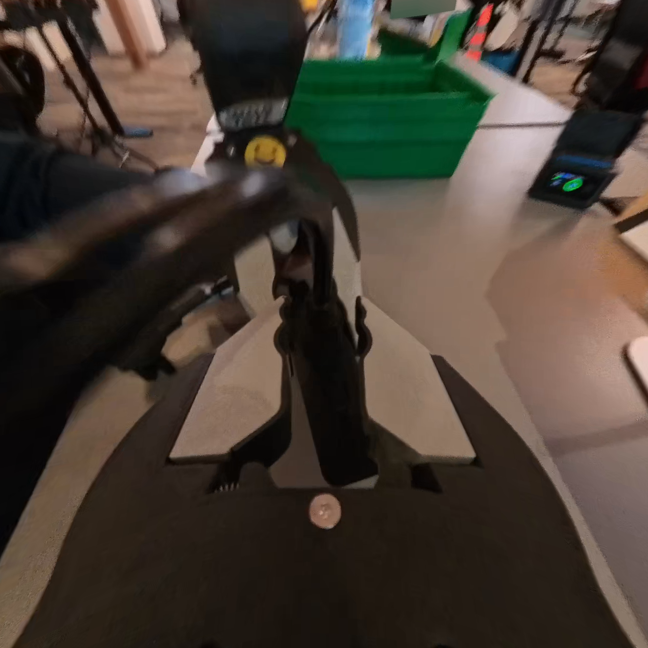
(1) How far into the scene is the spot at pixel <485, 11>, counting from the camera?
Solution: 2476 millimeters
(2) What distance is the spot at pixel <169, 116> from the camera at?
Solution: 2717 millimeters
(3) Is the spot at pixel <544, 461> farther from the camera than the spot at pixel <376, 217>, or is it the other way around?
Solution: the spot at pixel <376, 217>
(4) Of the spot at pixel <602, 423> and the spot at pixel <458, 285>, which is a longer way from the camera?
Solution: the spot at pixel <458, 285>
